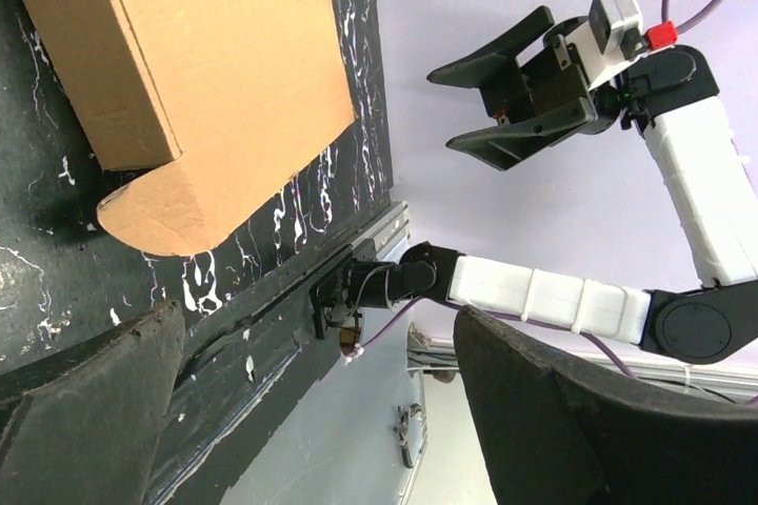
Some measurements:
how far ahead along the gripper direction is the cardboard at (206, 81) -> approx. 17.0 cm
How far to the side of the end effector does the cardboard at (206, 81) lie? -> left by 6.7 cm
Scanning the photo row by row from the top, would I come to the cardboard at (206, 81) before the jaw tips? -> yes
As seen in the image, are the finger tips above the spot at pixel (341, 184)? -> no
